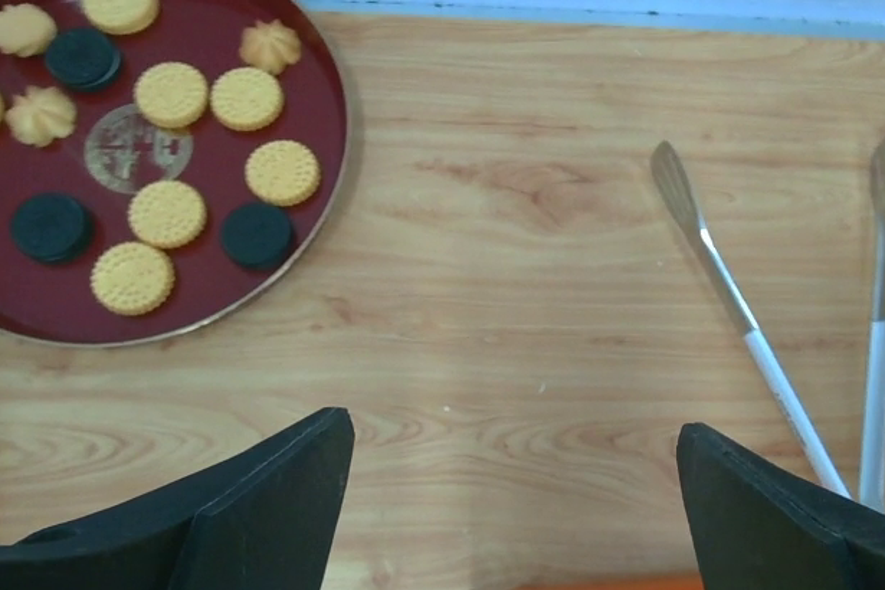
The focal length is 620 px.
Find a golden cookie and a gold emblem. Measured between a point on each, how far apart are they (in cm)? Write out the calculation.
Golden cookie: pixel (166, 216), depth ≈ 40.8 cm
Gold emblem: pixel (137, 154), depth ≈ 42.9 cm
Gap in the image plane ≈ 5.8 cm
Depth gap = 42.9 - 40.8 = 2.1 cm
Total distance = √(gap in the image plane² + depth gap²) = √(5.8² + 2.1²) = 6.2 cm
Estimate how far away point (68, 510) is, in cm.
37.5
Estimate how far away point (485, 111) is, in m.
0.464
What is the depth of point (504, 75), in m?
0.473
